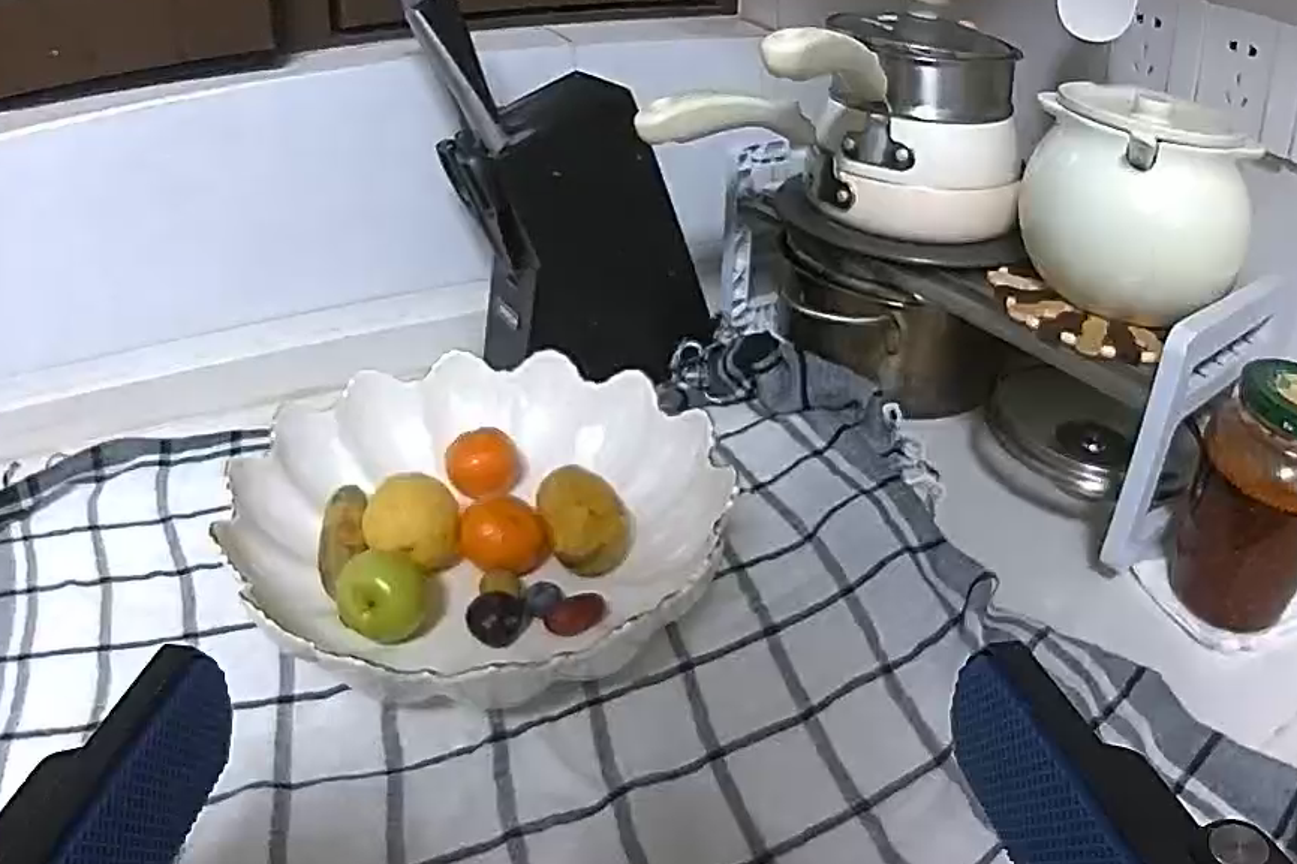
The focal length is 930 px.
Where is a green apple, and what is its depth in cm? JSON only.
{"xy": [384, 593], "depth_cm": 44.9}
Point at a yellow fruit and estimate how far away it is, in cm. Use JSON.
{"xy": [409, 518], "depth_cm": 49.3}
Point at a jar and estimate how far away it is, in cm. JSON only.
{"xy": [1260, 503], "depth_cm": 40.5}
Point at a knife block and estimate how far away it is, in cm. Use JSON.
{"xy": [578, 226], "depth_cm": 62.0}
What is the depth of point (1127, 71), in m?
0.582
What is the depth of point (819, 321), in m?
0.664
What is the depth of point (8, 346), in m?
0.611
